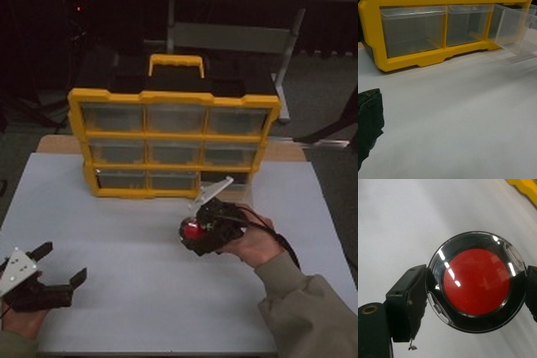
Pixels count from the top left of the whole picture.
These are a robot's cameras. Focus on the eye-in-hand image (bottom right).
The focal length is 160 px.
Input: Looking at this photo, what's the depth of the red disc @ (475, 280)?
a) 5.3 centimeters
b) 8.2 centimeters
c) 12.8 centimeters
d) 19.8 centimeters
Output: b)
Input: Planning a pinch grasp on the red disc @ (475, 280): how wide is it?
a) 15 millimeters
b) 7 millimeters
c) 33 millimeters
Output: c)
